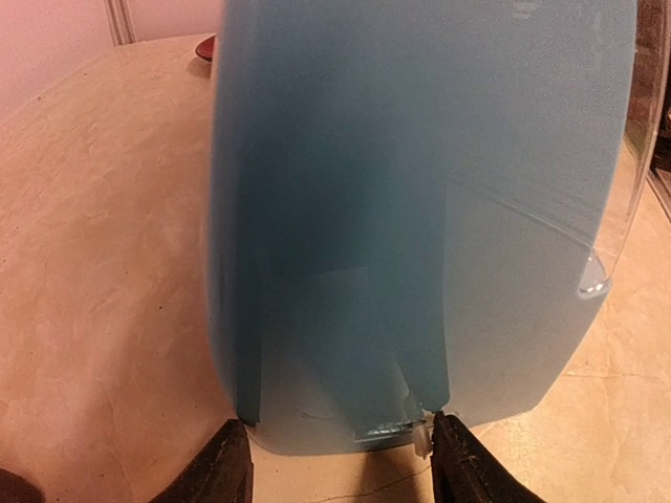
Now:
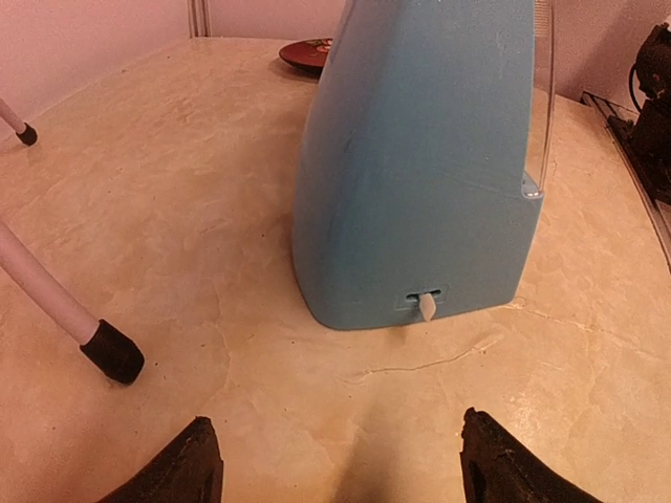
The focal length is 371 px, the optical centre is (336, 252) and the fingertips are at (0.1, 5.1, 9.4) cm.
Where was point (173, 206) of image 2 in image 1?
[64, 275]
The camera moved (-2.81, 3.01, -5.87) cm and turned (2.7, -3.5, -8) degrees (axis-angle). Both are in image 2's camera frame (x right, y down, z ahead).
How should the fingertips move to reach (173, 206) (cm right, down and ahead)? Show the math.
In image 1: (64, 275)
Lens distortion: too large to triangulate
Depth by eye ≈ 22.5 cm
Right of the camera ≈ -10.6 cm
Down from the camera ≈ -2.9 cm
From the fingertips = (right, down, depth) - fingertips = (-10.6, -2.9, 22.5) - (0.1, 5.1, 9.4) = (-10.7, -8.0, 13.1) cm
If I closed now, would that point be between the fingertips? no
